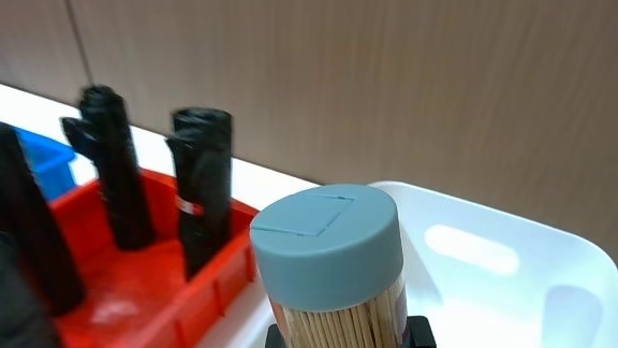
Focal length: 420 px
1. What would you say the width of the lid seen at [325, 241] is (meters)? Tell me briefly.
It measures about 0.042 metres.
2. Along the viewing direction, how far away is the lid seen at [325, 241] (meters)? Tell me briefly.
The lid seen at [325, 241] sits about 0.117 metres away.
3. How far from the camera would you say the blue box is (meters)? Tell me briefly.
Roughly 0.453 metres from the viewpoint.
